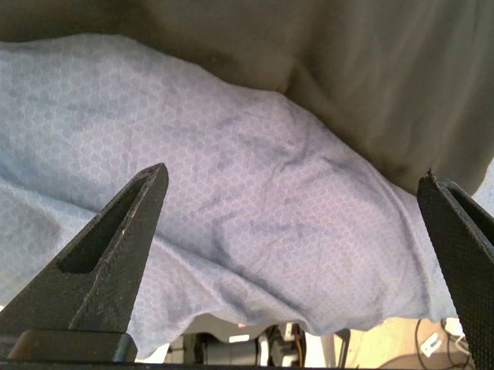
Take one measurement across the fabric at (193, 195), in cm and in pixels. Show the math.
Actual size ≈ 21.1 cm
Opposite edges: (184, 329), (202, 70)
Size in the image = √((202 − 184)² + (329 − 70)²) = 260 px
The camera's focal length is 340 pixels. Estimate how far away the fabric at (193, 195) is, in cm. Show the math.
Distance from the camera = focal length × actual size / size in the image = 340 × 21.1 / 260 = 27.6 cm
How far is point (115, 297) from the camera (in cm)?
8.7
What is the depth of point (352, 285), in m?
0.328
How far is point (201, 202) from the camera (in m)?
0.273
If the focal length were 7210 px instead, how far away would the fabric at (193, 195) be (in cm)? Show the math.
Distance from the camera = focal length × actual size / size in the image = 7210 × 21.1 / 260 = 585.1 cm
